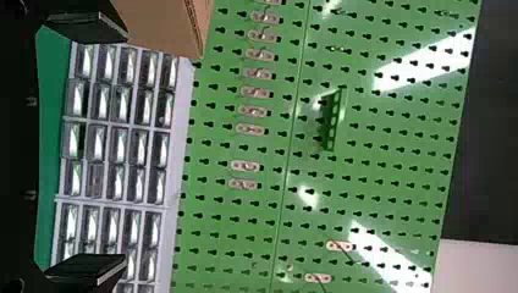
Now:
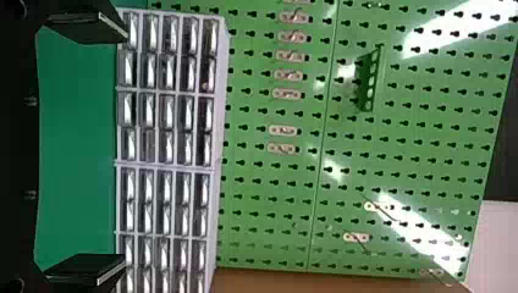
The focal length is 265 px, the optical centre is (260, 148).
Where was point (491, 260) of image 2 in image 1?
out of view
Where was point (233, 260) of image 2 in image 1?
out of view
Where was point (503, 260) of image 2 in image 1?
out of view
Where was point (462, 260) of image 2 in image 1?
out of view
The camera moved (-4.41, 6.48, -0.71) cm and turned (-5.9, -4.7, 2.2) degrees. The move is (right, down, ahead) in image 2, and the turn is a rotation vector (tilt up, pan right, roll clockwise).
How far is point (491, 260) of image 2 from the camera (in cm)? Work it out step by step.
Match in image 1: out of view, so can't triangulate
Depth by eye ~ 90.9 cm
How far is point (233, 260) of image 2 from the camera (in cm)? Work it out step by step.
Match in image 1: out of view, so can't triangulate
Depth by eye ~ 71.9 cm
